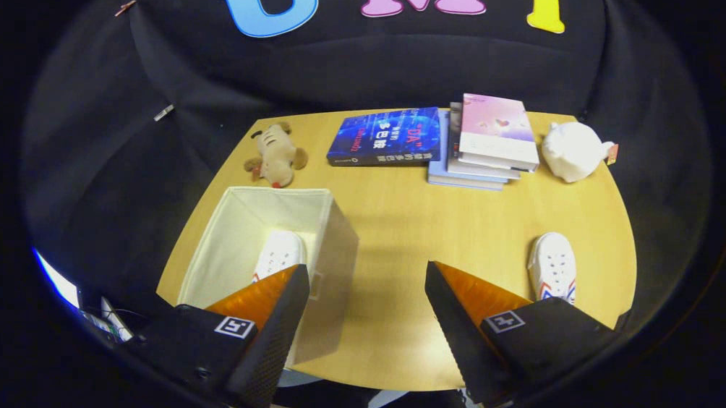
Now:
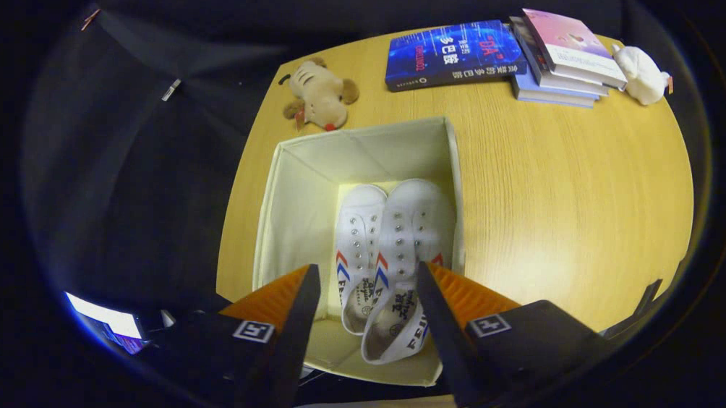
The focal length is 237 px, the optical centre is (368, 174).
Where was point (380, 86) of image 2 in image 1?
[324, 159]
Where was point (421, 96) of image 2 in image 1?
[351, 173]
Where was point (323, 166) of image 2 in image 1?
[256, 213]
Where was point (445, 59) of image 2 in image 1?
[375, 144]
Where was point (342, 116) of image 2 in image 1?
[288, 178]
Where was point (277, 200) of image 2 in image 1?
[217, 228]
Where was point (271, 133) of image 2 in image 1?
[232, 178]
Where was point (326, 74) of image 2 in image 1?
[285, 141]
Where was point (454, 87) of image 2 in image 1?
[379, 168]
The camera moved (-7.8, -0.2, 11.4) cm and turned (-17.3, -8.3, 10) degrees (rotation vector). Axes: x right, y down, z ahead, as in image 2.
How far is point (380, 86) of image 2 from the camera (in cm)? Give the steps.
Same point in image 1: (324, 159)
Lens distortion: too large to triangulate
Estimated depth ≈ 47.9 cm
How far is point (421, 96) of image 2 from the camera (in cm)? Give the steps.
Same point in image 1: (351, 173)
Lens distortion: too large to triangulate
Estimated depth ≈ 42.9 cm
